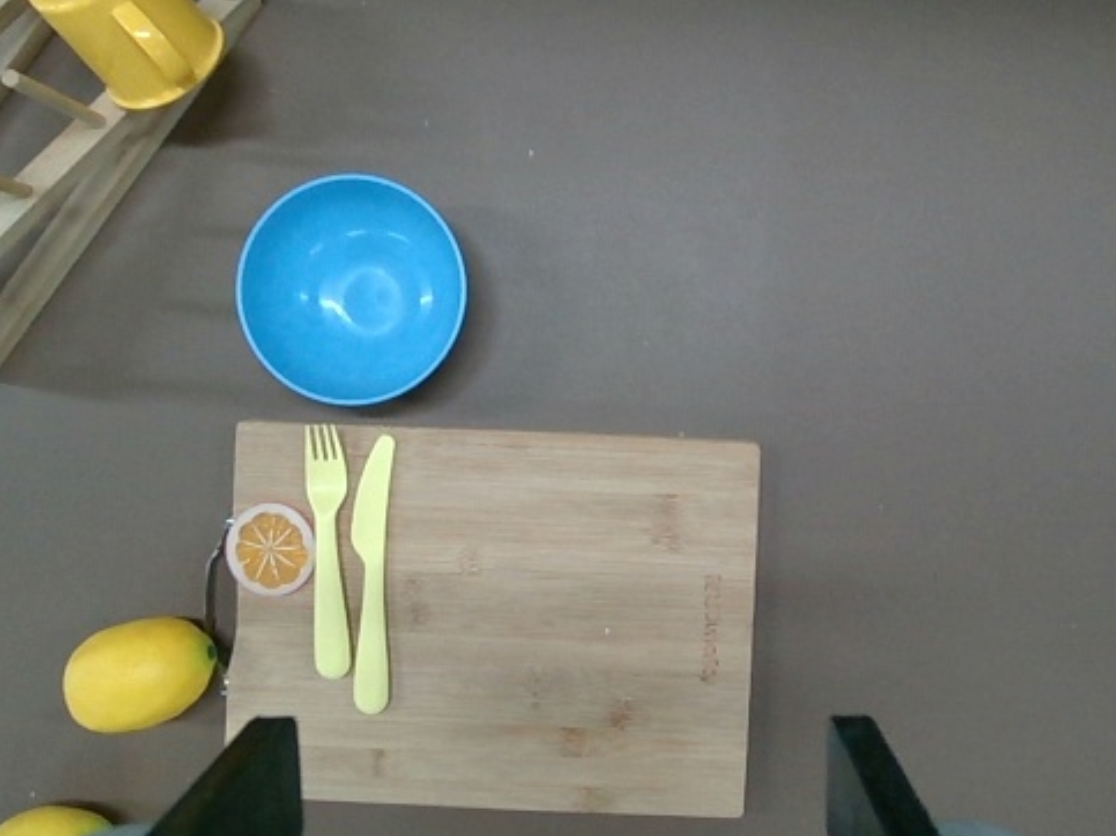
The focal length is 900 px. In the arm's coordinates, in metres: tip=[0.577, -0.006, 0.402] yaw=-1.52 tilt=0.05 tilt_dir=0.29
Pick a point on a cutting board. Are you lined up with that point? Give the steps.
Cutting board: at (571, 571)
Going straight down, the gripper lands at: (615, 474)
Offset right in the image ≈ -0.029 m
Offset up in the image ≈ -0.060 m
Image right, in the arm's axes = (cos(yaw), sin(yaw)) = (cos(-1.52), sin(-1.52)) = (0.051, -0.999)
Image up, in the arm's axes = (-sin(yaw), cos(yaw)) = (0.999, 0.051)
Move = offset right × image right + offset up × image up = -0.029 × (0.051, -0.999) + (-0.060) × (0.999, 0.051) = (-0.061, 0.026) m
Goal = tip + move = (0.577, -0.006) + (-0.061, 0.026) = (0.516, 0.020) m
Length of the move = √((-0.061)² + 0.026²) = 0.066 m
Lined up (within 0.02 m)? 0.066 ≥ 0.02, so no
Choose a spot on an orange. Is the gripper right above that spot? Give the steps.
Orange: at (269, 543)
Going straight down, the gripper lands at: (615, 474)
Offset right in the image ≈ -0.217 m
Offset up in the image ≈ -0.037 m
Image right, in the arm's axes = (cos(yaw), sin(yaw)) = (cos(-1.52), sin(-1.52)) = (0.051, -0.999)
Image up, in the arm's axes = (-sin(yaw), cos(yaw)) = (0.999, 0.051)
Move = offset right × image right + offset up × image up = -0.217 × (0.051, -0.999) + (-0.037) × (0.999, 0.051) = (-0.048, 0.215) m
Goal = tip + move = (0.577, -0.006) + (-0.048, 0.215) = (0.529, 0.209) m
Length of the move = √((-0.048)² + 0.215²) = 0.220 m
Lined up (within 0.02 m)? 0.220 ≥ 0.02, so no
